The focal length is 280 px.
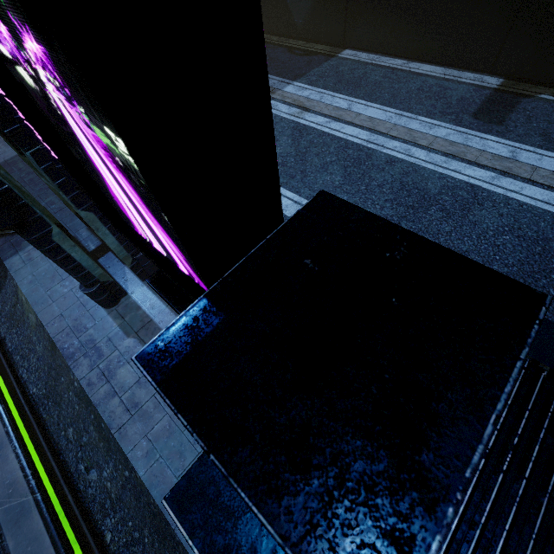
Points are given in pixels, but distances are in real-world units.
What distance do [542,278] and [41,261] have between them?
1077 cm

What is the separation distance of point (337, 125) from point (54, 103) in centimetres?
883

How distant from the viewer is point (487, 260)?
551 centimetres

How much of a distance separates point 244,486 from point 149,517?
5114 mm

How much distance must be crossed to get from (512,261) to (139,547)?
26.9ft

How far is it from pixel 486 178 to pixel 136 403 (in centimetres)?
904

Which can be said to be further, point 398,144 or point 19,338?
point 398,144

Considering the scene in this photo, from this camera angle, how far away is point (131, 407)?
4617mm

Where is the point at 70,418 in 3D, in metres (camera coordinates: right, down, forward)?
(-4.05, 2.78, 5.44)

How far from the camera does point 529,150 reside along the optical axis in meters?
7.24

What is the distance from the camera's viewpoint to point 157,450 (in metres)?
4.23

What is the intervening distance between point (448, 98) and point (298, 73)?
576 centimetres

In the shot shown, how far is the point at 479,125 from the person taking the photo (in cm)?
805

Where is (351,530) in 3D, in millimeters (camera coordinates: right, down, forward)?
(182, 614, 672)

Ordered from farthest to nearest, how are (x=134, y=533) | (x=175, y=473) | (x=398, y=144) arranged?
(x=398, y=144) → (x=134, y=533) → (x=175, y=473)

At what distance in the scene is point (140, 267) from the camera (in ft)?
19.0

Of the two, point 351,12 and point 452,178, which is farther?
point 351,12

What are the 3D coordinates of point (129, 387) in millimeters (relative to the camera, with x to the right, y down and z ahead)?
(-2560, 1914, 4805)

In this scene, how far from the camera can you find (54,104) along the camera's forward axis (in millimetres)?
1459

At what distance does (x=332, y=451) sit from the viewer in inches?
30.1

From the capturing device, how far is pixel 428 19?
32.0 ft

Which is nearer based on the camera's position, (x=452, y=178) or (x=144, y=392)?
(x=144, y=392)

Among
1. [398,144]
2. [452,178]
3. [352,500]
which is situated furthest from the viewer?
[398,144]
